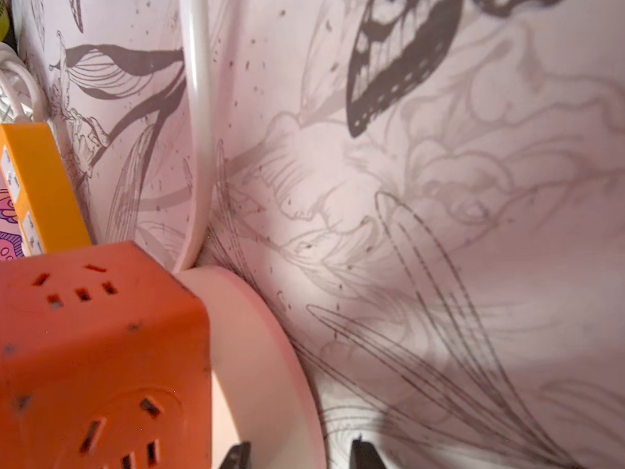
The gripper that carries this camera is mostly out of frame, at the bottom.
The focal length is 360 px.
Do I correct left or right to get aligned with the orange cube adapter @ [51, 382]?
left
